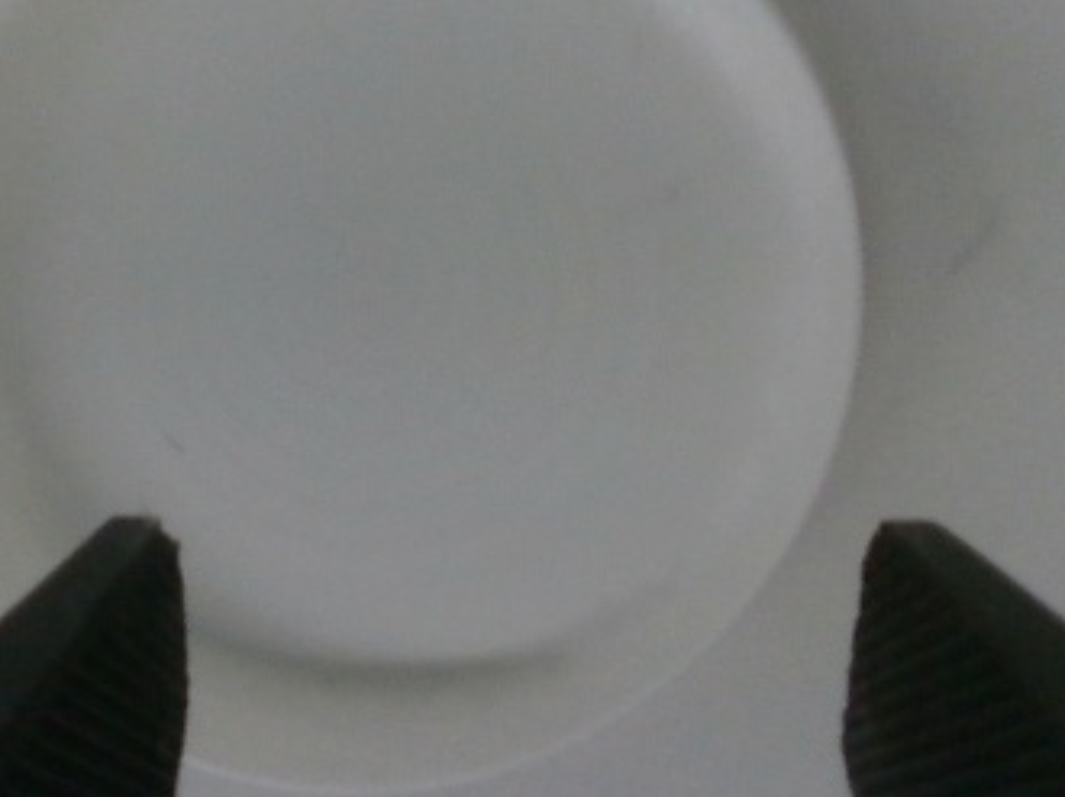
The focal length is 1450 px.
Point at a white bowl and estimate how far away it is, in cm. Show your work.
Location: (379, 282)
Edge pixels: (34, 4), (750, 596)
Size in the image = sqrt((750 - 34)^2 + (596 - 4)^2) = 929 px
True size: about 18.0 cm
Distance from the camera = focal length * true size / size in the image = 1450 * 18.0 / 929 = 28.1 cm
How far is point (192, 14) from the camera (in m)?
0.299
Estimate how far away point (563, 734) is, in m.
0.264
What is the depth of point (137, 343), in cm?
29.3
